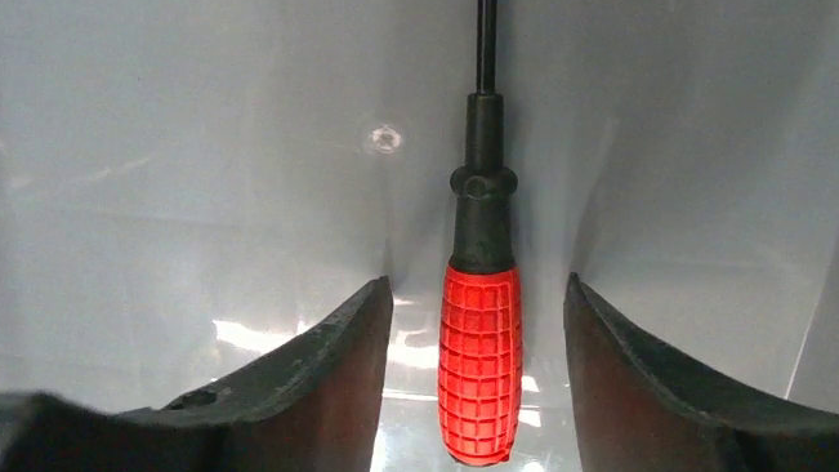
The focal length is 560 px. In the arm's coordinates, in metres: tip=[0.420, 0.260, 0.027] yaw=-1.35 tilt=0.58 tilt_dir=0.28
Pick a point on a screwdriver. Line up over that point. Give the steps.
Screwdriver: at (480, 375)
Going straight down, the gripper lands at: (476, 294)
Offset right in the image ≈ 0.002 m
Offset up in the image ≈ -0.016 m
Image right, in the arm's axes = (cos(yaw), sin(yaw)) = (cos(-1.35), sin(-1.35)) = (0.219, -0.976)
Image up, in the arm's axes = (-sin(yaw), cos(yaw)) = (0.976, 0.219)
Move = offset right × image right + offset up × image up = 0.002 × (0.219, -0.976) + (-0.016) × (0.976, 0.219) = (-0.015, -0.005) m
New position = tip + move = (0.420, 0.260) + (-0.015, -0.005) = (0.405, 0.255) m
Distance to move = √((-0.015)² + (-0.005)²) = 0.016 m
Lined up before moving (within 0.02 m)? 0.016 < 0.02, so yes
